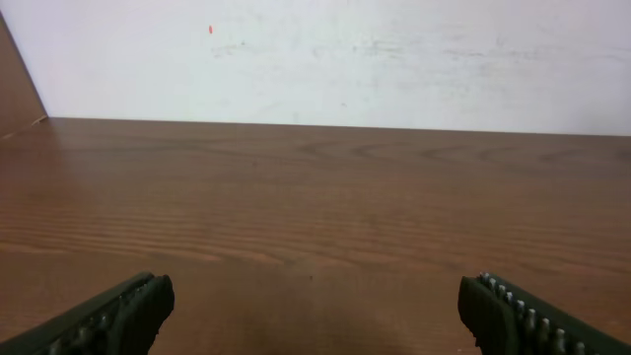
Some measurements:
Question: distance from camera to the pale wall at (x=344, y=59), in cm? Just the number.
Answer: 55.3

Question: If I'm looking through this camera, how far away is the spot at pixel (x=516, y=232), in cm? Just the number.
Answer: 36.8

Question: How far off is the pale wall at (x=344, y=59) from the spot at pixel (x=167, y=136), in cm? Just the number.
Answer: 34.1

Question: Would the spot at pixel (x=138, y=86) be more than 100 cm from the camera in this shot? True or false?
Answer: false

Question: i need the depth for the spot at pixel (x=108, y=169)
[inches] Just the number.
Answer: 18.5

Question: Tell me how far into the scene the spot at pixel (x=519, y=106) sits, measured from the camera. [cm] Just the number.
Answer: 58.8

